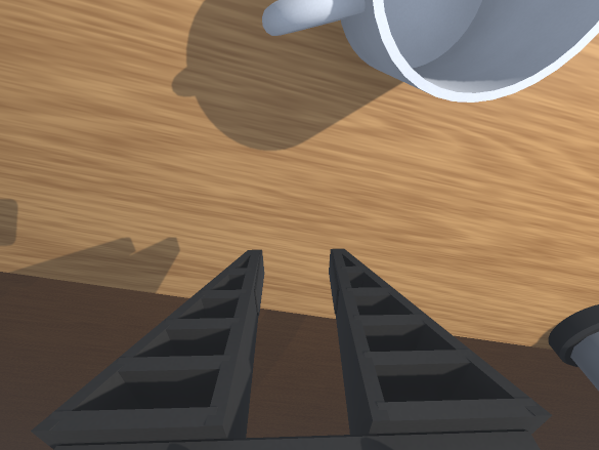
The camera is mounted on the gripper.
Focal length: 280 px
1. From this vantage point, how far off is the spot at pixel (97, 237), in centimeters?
About 23.5 cm.
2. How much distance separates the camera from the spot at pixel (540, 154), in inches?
7.6 in, roughly.
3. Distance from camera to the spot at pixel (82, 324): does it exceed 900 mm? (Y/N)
Y
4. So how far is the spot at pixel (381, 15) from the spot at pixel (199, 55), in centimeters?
I get 11.9 cm.
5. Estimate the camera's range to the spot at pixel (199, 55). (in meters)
0.162 m.
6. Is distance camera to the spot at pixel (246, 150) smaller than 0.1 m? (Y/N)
N
